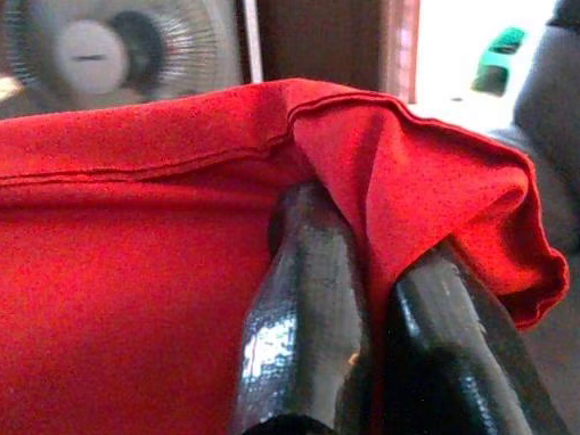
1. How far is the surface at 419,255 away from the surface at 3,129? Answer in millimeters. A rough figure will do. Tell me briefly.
Approximately 101 mm.
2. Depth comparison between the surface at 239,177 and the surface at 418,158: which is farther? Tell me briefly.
The surface at 239,177 is the more distant one.
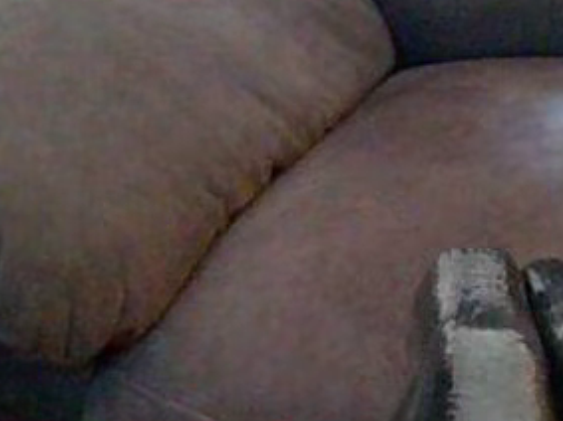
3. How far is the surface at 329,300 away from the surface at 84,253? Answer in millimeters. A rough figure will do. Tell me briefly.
Approximately 118 mm.
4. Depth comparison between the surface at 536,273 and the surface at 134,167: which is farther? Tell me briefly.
The surface at 134,167 is the more distant one.
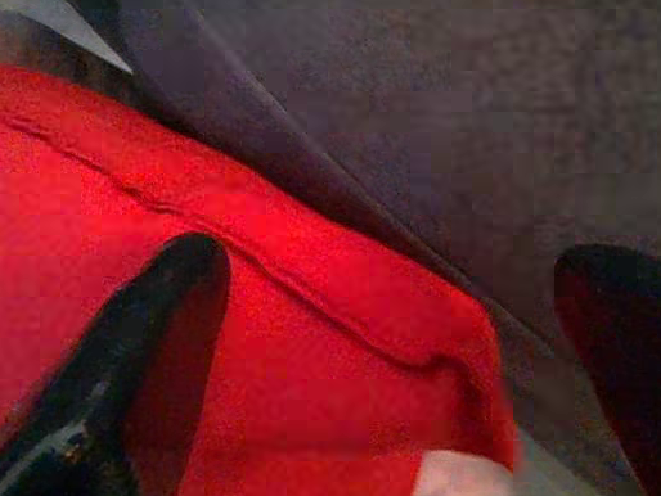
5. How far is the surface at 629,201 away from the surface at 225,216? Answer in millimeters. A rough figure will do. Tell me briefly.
Approximately 98 mm.
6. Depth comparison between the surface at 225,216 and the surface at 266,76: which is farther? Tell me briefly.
The surface at 266,76 is the more distant one.
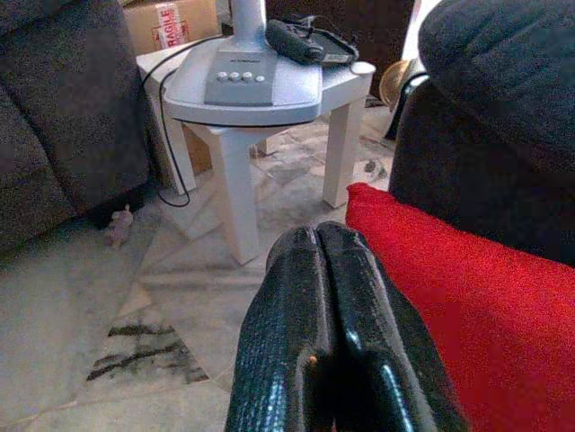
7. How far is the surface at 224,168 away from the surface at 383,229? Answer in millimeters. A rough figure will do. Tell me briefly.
Approximately 339 mm.
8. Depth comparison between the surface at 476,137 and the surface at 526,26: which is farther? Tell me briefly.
The surface at 476,137 is the more distant one.
